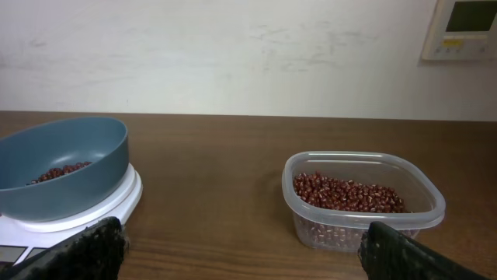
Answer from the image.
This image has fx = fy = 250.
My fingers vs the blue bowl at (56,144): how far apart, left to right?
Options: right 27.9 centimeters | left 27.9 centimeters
left 27.9 centimeters
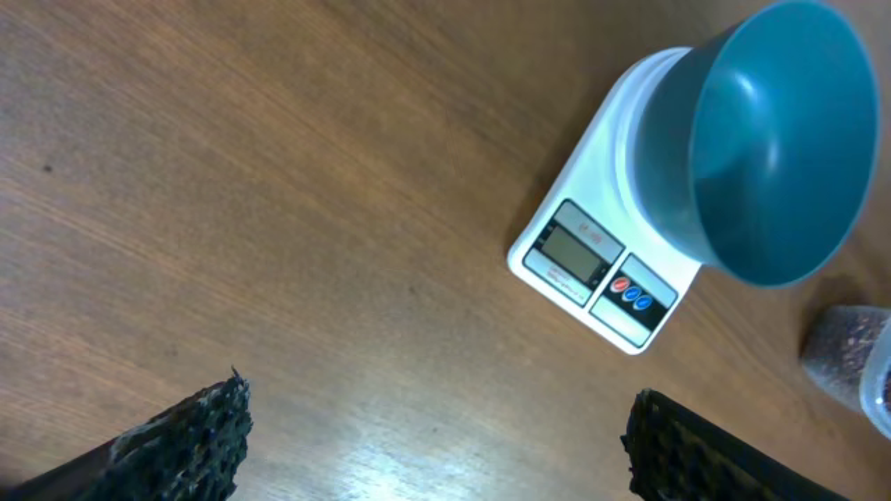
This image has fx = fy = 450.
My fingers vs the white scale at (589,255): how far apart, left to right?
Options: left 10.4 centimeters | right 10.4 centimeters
right 10.4 centimeters
